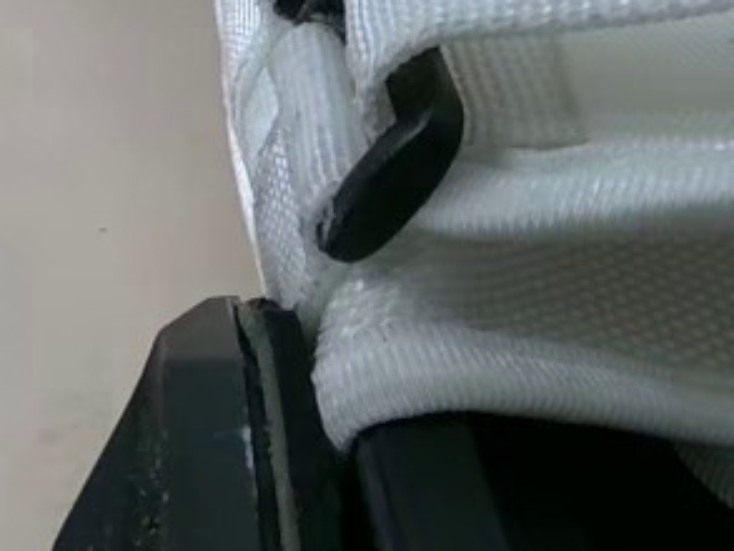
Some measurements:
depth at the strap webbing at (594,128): 65 mm
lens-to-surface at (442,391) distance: 64 mm
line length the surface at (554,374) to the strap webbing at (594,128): 16 mm
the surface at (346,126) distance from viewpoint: 71 mm
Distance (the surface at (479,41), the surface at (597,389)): 23 mm
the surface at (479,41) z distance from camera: 64 mm
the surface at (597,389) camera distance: 66 mm
